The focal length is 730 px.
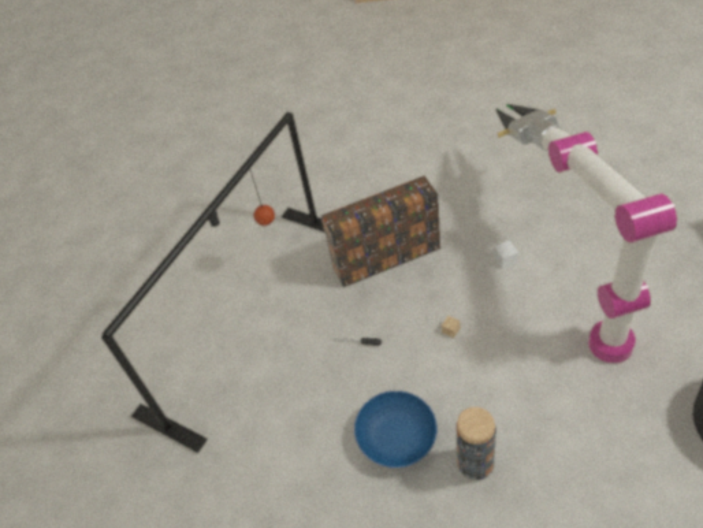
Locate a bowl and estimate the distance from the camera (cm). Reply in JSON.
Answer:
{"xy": [395, 428], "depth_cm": 129.9}

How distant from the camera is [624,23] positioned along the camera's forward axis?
1.93m

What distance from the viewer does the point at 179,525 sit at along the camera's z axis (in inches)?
48.77

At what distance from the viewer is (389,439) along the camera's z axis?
4.224ft

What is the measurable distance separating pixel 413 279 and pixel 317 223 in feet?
0.85

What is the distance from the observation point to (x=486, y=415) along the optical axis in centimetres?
113.9

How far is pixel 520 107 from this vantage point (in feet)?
4.88

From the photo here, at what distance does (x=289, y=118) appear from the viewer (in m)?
1.37

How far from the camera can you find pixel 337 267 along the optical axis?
147.4 centimetres

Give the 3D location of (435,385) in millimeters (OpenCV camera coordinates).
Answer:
(151, 218, 1347)

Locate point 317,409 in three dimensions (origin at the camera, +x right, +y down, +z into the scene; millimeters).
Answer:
(-62, 264, 1343)

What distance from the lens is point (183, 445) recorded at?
1321 mm
